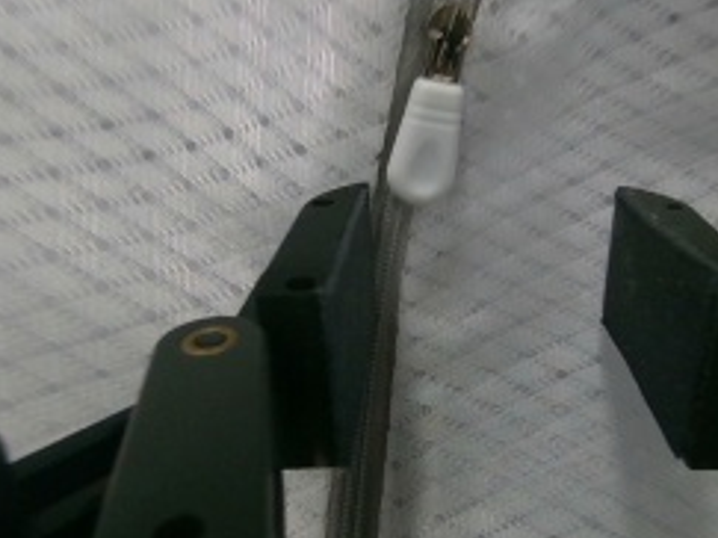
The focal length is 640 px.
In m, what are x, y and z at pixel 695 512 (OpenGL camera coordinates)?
(0.071, -0.052, -0.127)

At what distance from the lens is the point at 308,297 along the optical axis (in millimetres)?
81

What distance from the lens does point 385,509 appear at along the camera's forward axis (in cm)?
13.2

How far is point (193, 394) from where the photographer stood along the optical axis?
0.223 ft

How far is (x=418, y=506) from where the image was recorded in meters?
0.13

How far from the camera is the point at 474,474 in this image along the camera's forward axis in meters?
0.13

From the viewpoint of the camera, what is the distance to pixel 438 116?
0.12 m

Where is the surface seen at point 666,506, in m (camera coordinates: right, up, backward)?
(0.064, -0.050, -0.128)

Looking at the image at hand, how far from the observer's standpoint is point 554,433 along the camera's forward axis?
12.9cm

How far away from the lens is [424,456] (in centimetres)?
13.1

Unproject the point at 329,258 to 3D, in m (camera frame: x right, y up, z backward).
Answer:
(-0.004, 0.001, -0.089)

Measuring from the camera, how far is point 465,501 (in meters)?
0.13
